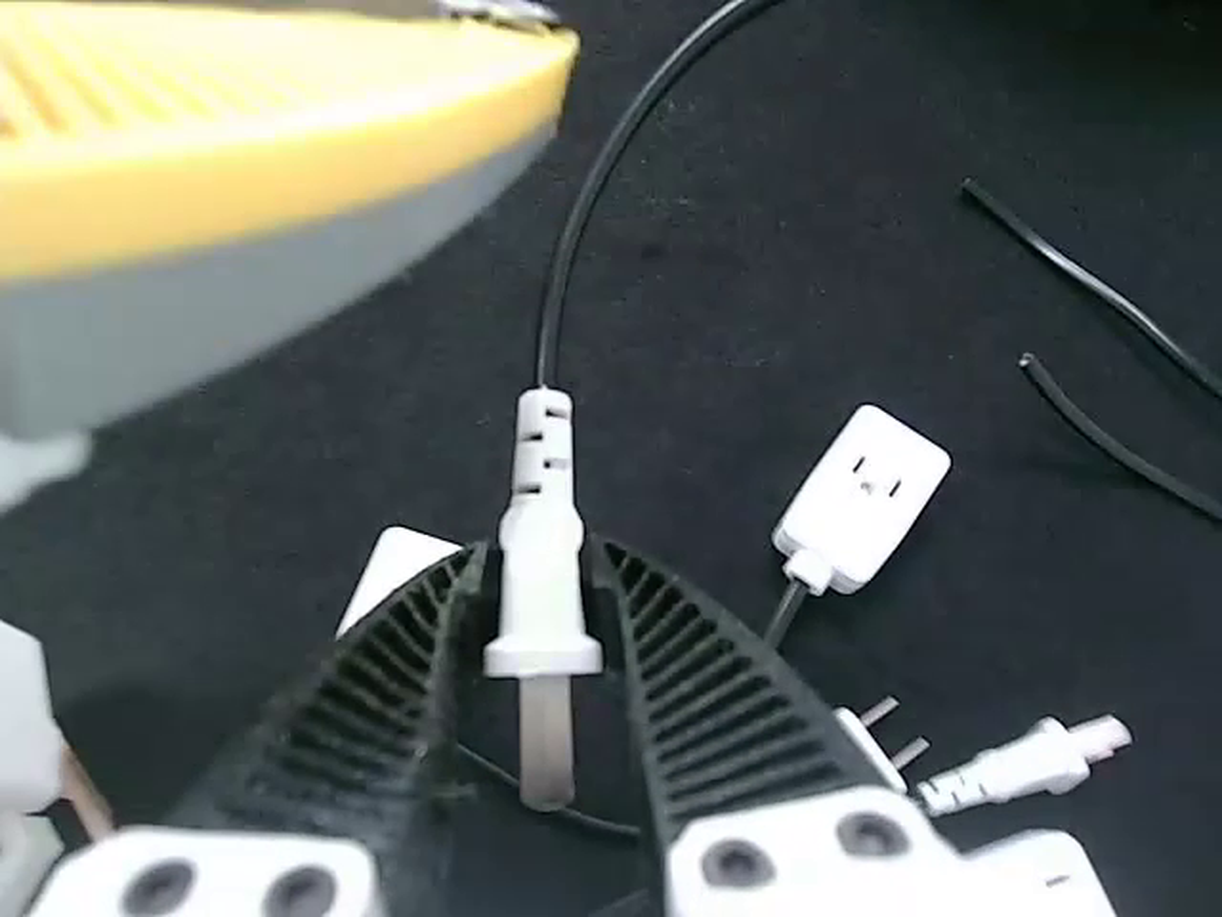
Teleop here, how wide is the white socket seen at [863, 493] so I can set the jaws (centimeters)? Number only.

3.0

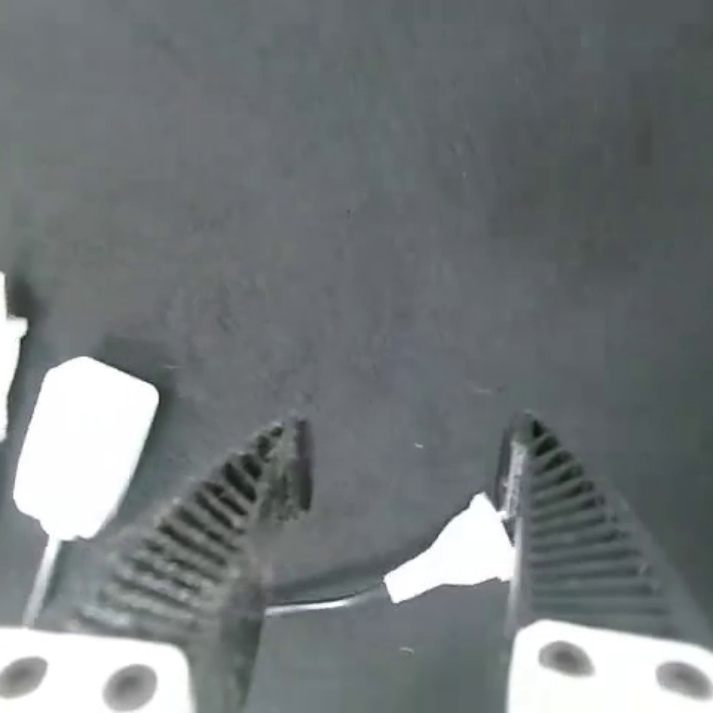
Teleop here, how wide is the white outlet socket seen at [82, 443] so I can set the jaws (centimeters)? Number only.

3.3

